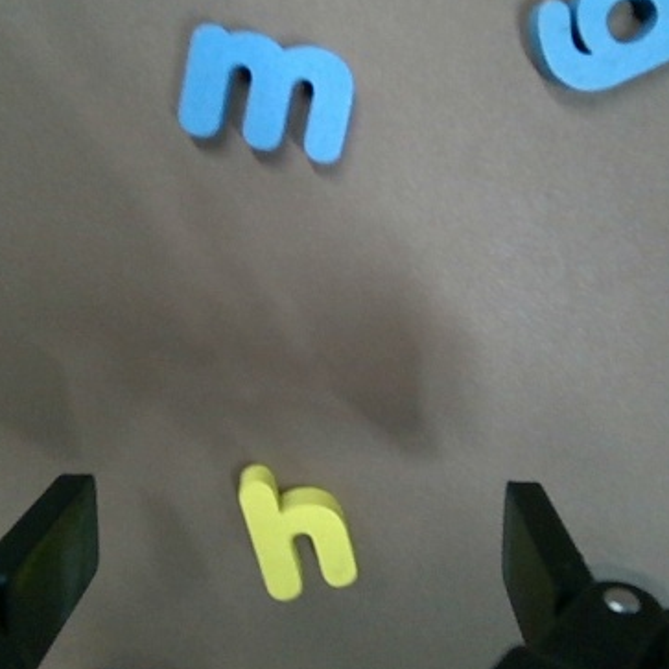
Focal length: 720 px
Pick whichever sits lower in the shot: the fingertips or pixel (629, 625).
pixel (629, 625)
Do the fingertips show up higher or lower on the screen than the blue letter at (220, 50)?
lower
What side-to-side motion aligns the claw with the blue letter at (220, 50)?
17 mm left
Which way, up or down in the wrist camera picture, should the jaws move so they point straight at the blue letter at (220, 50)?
up
